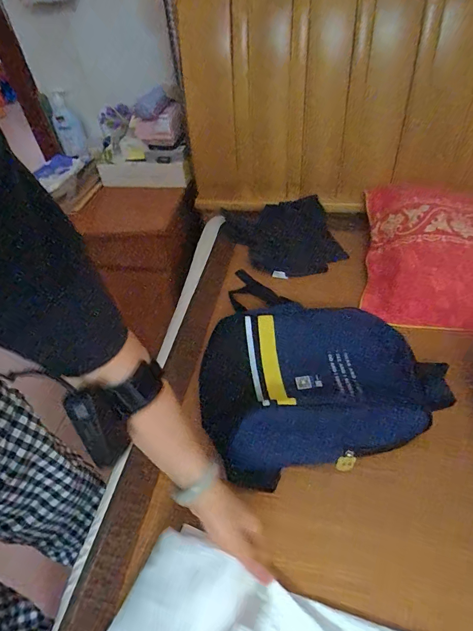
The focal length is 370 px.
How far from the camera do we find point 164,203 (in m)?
1.047

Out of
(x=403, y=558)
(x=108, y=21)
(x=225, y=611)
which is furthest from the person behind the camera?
(x=108, y=21)

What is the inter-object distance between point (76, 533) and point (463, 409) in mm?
725

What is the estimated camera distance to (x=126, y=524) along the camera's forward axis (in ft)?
1.719

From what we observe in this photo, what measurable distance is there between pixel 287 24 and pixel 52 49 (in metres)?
0.675

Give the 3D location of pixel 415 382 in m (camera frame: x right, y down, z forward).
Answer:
(0.312, 0.116, 0.638)

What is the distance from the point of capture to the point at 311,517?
52.4 cm

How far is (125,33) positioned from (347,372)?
99.2cm

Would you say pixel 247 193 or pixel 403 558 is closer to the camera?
pixel 403 558

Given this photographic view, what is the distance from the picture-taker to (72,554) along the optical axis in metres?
0.728

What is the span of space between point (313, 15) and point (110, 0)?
1.667 ft

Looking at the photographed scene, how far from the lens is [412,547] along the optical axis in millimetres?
494

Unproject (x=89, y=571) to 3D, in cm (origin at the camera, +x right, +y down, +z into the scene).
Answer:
(-19.7, 34.2, 48.9)

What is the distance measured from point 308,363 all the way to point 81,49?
1057 mm

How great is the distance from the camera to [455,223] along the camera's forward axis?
0.759 meters

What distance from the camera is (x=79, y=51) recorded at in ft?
3.349

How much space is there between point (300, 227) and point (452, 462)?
0.646 metres

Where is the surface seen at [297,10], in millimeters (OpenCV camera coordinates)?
(138, -694, 833)

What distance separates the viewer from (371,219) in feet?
2.876

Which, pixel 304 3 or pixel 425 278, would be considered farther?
pixel 304 3

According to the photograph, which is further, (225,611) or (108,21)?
(108,21)

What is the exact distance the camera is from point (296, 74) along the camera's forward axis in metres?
0.944

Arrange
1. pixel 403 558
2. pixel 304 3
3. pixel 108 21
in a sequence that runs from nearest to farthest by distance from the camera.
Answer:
1. pixel 403 558
2. pixel 304 3
3. pixel 108 21
